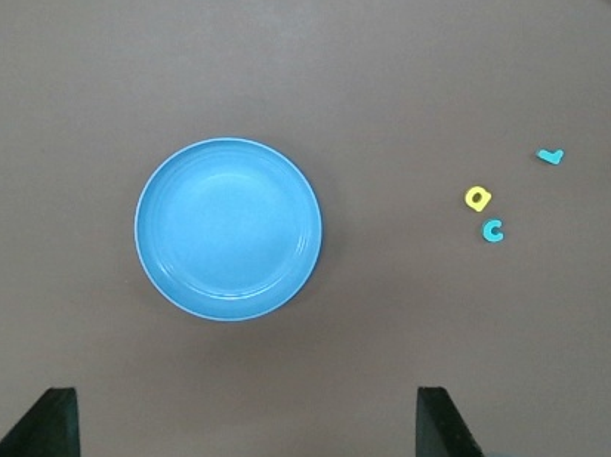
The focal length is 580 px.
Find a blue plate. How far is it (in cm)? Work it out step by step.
Pixel: (227, 227)
Endpoints: (163, 163), (293, 294)
Apparent size = √((293 - 163)² + (294 - 163)²) = 185 px
True size ≈ 19.7 cm
Depth = focal length × true size / apparent size = 580 × 19.7 / 185 = 61.8 cm
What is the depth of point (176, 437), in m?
0.657
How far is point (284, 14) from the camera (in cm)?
60.8
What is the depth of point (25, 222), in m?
0.626
